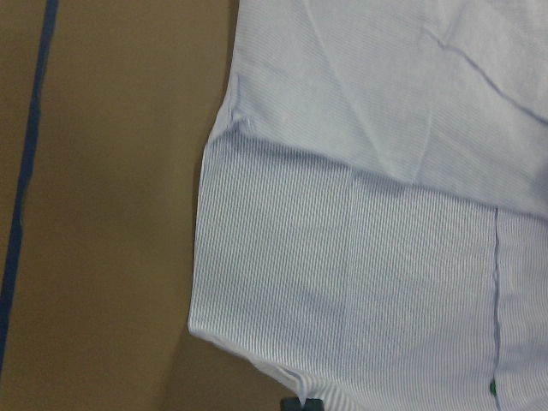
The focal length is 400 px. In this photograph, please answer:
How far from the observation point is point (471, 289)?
0.351m

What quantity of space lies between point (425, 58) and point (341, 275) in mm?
209

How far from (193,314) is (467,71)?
32.7 centimetres

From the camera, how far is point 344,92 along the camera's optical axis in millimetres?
351

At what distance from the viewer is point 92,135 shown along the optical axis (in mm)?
336

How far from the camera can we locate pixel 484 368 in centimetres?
34.7

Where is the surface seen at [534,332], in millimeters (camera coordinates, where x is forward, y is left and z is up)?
(358, -235, -113)

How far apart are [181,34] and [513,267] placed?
360 millimetres

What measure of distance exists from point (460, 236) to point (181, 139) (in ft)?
0.852

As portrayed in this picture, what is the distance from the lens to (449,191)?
357 mm

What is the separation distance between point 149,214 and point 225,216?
0.210 feet

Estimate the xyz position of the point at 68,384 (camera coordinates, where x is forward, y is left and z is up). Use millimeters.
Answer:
(318, 166, -142)

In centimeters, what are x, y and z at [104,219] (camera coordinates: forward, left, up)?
(33.2, 14.2, -1.0)

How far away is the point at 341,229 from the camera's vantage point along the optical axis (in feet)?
1.123

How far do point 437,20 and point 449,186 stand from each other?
151mm

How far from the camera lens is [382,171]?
350 millimetres

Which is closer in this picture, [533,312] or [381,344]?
[381,344]

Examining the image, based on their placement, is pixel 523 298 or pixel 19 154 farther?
pixel 523 298

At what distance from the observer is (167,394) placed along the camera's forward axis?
12.82 inches

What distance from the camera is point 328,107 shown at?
1.145ft

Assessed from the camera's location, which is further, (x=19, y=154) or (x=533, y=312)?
(x=533, y=312)
